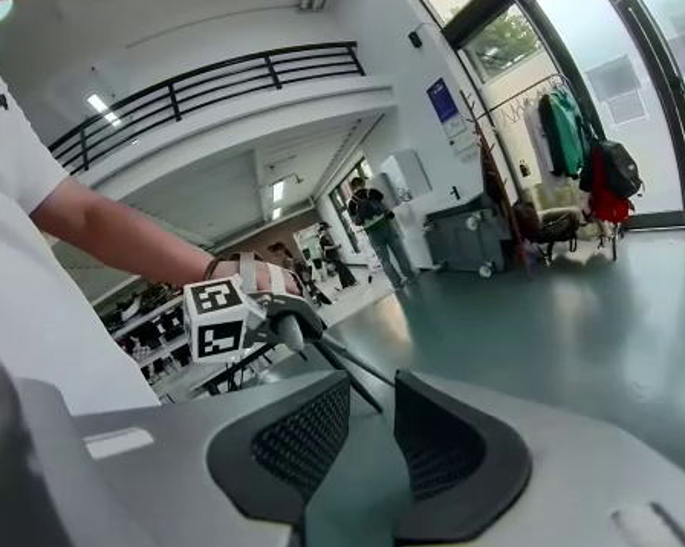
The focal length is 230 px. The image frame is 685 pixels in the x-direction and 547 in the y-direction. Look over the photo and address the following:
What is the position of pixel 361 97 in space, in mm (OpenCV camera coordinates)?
(187, -2274, 2518)

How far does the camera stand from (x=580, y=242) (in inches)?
61.24

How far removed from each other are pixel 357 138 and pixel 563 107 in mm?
3397

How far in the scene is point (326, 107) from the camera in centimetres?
241.1

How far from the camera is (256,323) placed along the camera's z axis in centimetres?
29.0

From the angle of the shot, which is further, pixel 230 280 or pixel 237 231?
pixel 237 231

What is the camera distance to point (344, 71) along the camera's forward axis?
8.670 ft

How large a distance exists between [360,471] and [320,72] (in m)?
4.057

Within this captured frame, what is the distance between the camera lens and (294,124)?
7.651 ft

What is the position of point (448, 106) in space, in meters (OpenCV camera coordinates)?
(1.126, -1.862, 2.020)

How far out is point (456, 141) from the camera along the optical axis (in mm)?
2188

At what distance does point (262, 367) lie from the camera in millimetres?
2737

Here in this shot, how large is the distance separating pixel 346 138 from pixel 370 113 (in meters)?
1.333

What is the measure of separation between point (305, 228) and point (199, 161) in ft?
10.644

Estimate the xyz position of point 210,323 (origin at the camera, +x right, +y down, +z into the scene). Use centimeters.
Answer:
(-14.8, 5.6, 24.4)

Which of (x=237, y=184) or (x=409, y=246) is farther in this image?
(x=237, y=184)

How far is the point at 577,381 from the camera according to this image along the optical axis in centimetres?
67.5

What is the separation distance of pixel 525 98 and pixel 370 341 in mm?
2614

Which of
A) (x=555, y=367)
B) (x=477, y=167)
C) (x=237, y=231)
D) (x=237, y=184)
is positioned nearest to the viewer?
(x=555, y=367)

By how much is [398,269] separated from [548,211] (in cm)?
206.2

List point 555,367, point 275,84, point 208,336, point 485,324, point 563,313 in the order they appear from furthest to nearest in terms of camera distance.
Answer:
point 275,84
point 485,324
point 563,313
point 555,367
point 208,336

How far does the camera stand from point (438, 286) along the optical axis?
2.522m

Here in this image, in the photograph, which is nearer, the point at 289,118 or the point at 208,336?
the point at 208,336
